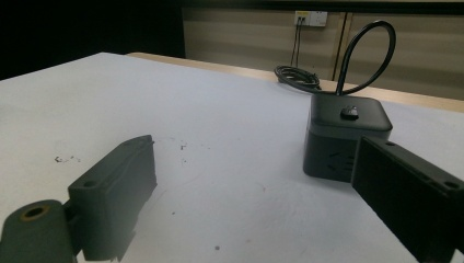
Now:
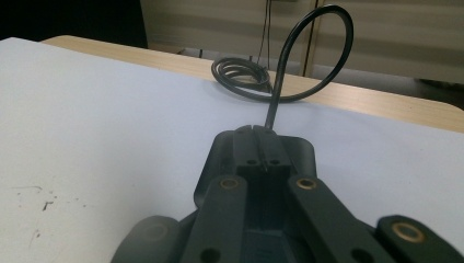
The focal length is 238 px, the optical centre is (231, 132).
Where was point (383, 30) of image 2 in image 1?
[408, 56]
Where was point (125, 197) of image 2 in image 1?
[235, 145]
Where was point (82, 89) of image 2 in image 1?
[174, 84]
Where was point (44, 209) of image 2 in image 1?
[182, 149]
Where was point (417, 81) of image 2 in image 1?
hidden
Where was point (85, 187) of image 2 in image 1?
[205, 139]
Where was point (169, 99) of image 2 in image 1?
[244, 92]
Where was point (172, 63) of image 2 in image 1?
[234, 71]
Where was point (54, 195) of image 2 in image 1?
[185, 142]
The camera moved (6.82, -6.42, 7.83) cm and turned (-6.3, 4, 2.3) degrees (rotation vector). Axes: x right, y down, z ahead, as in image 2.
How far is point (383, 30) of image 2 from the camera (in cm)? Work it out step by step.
Match in image 1: (408, 56)
Lens distortion: small
With the camera's turn undone = (408, 56) rotated by (6.3, -4, -2.3) degrees = (387, 24)
Shift in y = 24 - 30 = -6 px, too small to triangulate
Estimated depth ≈ 111.8 cm
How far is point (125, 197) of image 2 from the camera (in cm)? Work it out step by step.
Match in image 1: (235, 145)
Lens distortion: small
With the camera's turn undone = (235, 145) rotated by (6.3, -4, -2.3) degrees = (218, 119)
Shift in x = 218 - 125 = 93 px
Pixels from centre = 218 - 231 = -13 px
Depth = (focal length × move right - pixels from centre × move ahead) / shift = (238 × 6.82 - (-13) × 7.83) / 93 = (1623.16 - (-101.79)) / 93 = 1724.95 / 93 = 18.5 cm
